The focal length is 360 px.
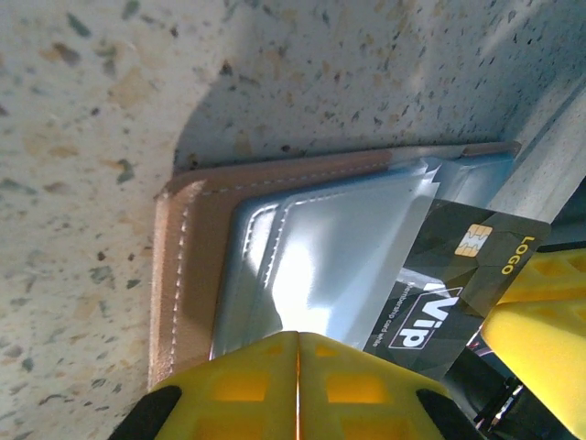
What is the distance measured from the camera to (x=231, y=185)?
60 millimetres

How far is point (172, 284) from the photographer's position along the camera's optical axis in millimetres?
62

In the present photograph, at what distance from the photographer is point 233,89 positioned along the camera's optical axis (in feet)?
0.175

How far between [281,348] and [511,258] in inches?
3.38

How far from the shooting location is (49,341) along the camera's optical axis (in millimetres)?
56

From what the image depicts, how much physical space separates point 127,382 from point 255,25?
7.2 centimetres

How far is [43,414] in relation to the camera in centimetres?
6.3

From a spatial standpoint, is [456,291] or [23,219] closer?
[23,219]

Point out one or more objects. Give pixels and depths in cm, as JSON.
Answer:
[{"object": "card holder", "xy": [182, 266], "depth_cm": 6.1}, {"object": "table", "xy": [83, 101], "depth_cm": 4.1}, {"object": "credit card", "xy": [449, 283], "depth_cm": 12.1}]

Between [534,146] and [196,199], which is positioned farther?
[534,146]

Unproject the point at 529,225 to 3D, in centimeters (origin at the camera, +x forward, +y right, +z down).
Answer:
(11.2, 7.5, 0.2)

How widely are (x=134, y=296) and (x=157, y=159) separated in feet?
0.086

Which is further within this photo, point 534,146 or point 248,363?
point 534,146

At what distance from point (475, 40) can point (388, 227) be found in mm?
54

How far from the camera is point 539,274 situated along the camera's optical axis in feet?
0.432

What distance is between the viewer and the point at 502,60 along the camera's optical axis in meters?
0.110

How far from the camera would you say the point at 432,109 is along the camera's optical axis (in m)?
0.097

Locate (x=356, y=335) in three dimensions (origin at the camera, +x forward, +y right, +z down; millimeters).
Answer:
(127, 23, 41)
